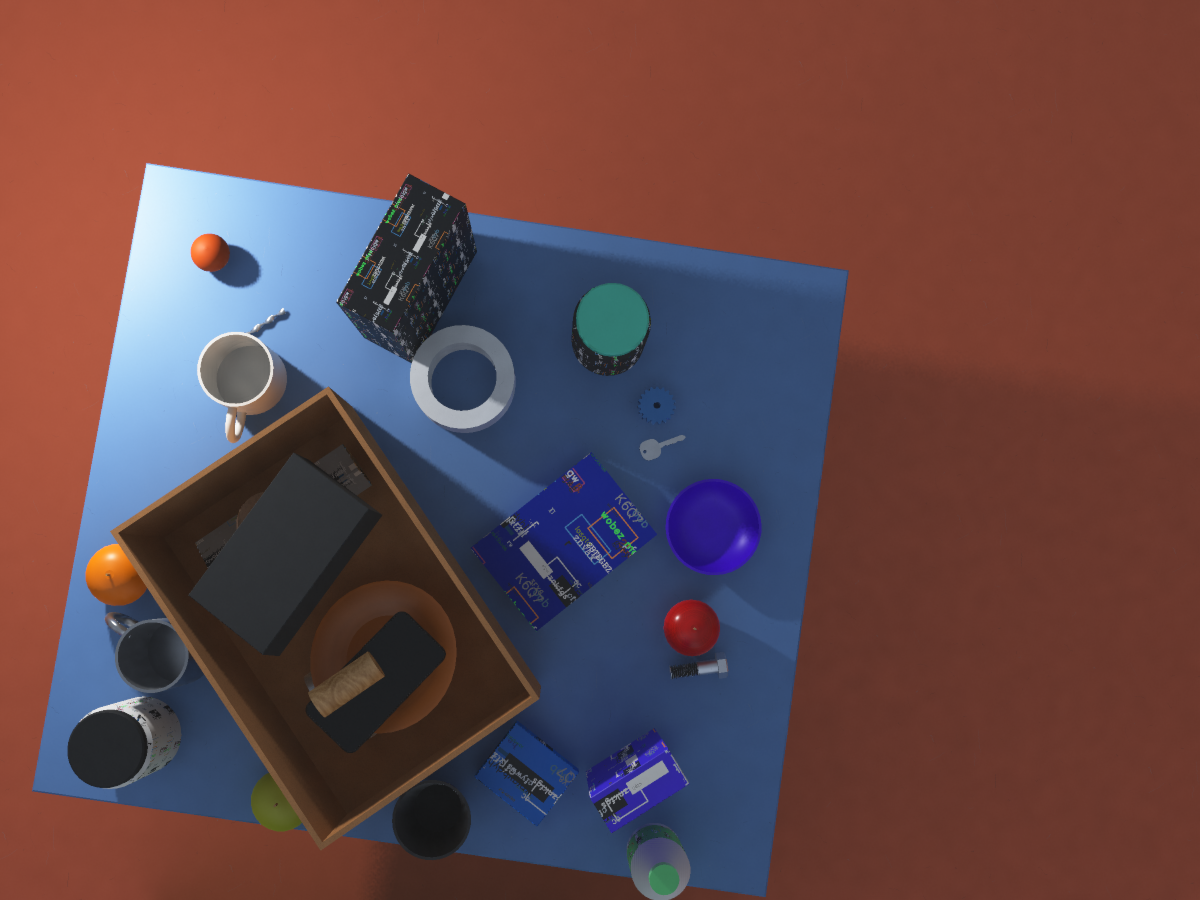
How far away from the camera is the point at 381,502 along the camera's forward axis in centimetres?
158.8

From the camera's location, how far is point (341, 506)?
4.621 ft

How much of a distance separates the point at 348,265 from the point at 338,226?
0.154 feet

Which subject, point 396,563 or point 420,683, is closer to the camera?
point 420,683

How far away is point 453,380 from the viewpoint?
160.6 centimetres

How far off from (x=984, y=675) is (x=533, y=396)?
1034 millimetres

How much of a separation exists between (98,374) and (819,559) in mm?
1189

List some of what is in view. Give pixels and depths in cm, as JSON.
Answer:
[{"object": "mug", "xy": [151, 654], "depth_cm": 156.4}]

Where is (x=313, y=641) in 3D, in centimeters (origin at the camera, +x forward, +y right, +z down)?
(151.9, -30.8, 20.6)

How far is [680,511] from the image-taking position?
1589mm

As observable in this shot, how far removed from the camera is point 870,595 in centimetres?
225.9

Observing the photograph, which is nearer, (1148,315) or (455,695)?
(455,695)

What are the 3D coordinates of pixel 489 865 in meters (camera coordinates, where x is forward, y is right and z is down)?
(2.202, -0.172, 0.648)

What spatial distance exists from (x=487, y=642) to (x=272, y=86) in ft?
3.807

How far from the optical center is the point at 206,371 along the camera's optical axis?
60.91 inches

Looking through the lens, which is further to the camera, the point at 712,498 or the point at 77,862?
the point at 77,862

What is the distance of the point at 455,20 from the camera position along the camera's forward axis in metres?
2.323

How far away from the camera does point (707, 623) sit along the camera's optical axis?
5.041 ft
